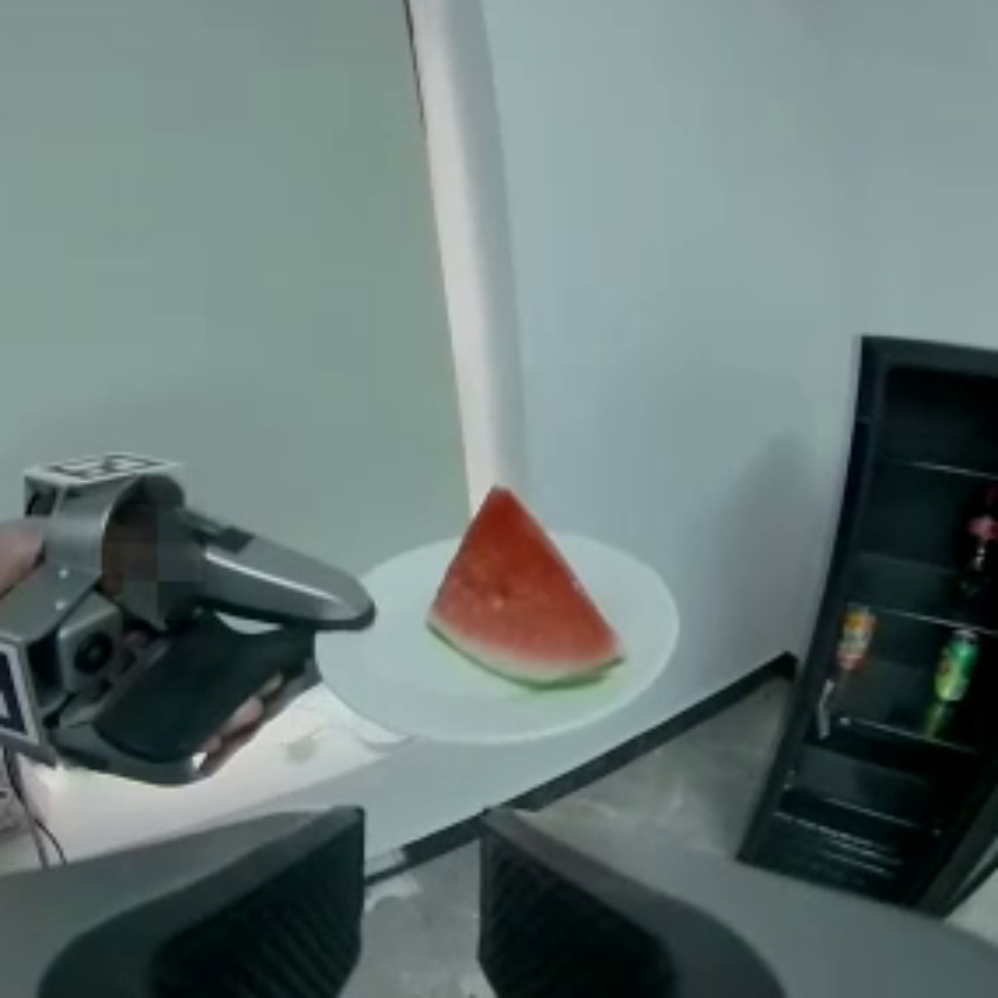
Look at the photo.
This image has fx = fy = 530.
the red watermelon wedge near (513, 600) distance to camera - 7.4 inches
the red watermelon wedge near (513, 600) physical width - 2.5 inches
